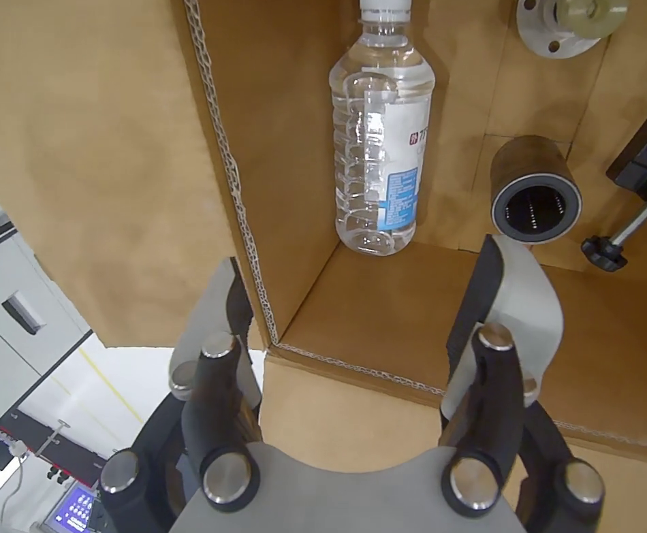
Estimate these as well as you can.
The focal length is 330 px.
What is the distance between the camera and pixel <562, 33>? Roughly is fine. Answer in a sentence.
Looking through the camera, pixel <562, 33> is about 17 centimeters away.
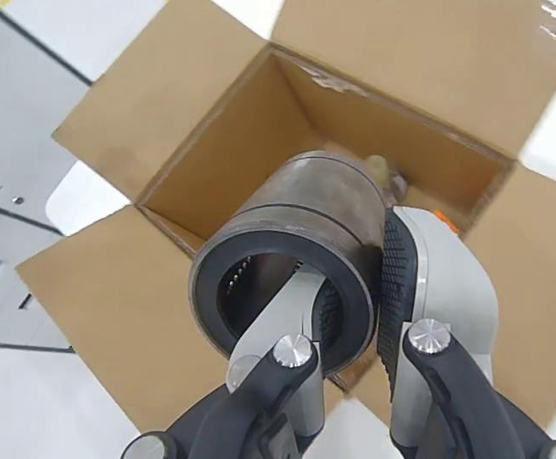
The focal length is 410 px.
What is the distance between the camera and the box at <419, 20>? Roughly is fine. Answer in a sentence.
Looking through the camera, the box at <419, 20> is about 36 centimeters away.
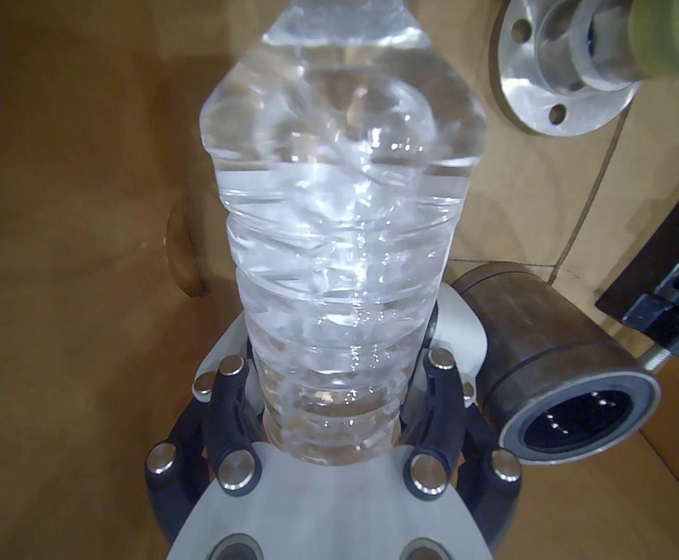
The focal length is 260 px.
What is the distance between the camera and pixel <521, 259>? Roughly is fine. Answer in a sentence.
Looking through the camera, pixel <521, 259> is about 12 centimeters away.
